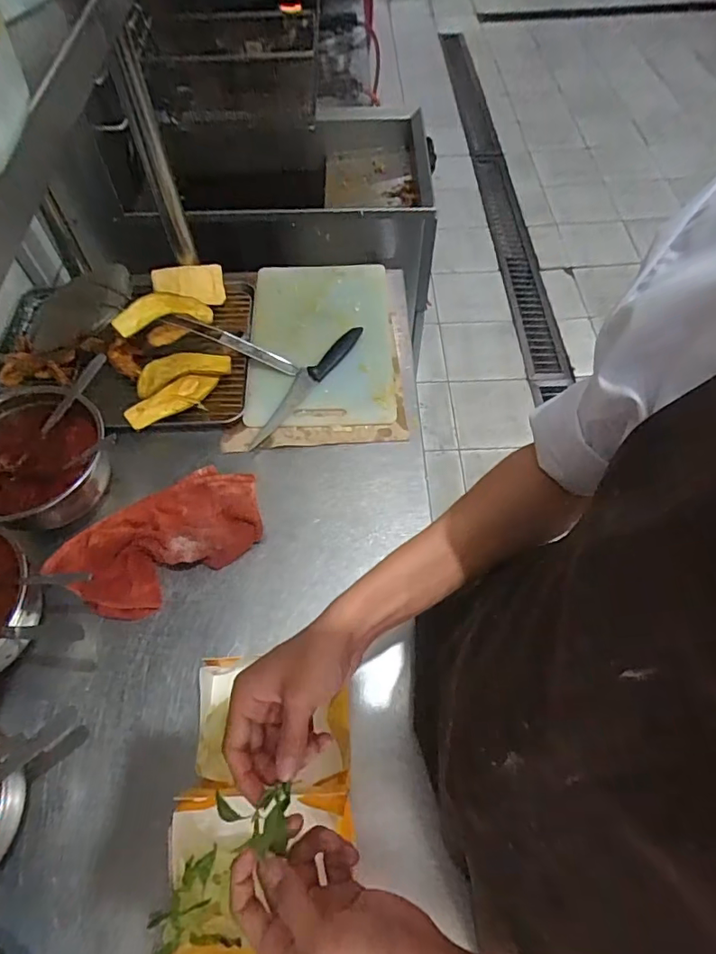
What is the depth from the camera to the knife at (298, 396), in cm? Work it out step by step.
Opposite edges: (361, 328), (249, 448)
Real size across the line of sight ≈ 25.5 cm
Size in the image = √((361 − 249)² + (448 − 328)²) = 164 px
Focal length ≈ 510 px
Depth = focal length × real size / size in the image = 510 × 25.5 / 164 = 79.3 cm
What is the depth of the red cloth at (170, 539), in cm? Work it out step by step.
Opposite edges: (75, 594), (255, 479)
Real size across the line of sight ≈ 27.5 cm
Size in the image = √((255 − 75)² + (594 − 479)²) = 214 px
Depth = focal length × real size / size in the image = 510 × 27.5 / 214 = 65.5 cm
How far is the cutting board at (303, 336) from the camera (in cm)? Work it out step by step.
Opposite edges: (320, 266), (320, 425)
Real size across the line of sight ≈ 26.0 cm
Size in the image = 425 − 266 = 159 px
Depth = focal length × real size / size in the image = 510 × 26.0 / 159 = 83.4 cm
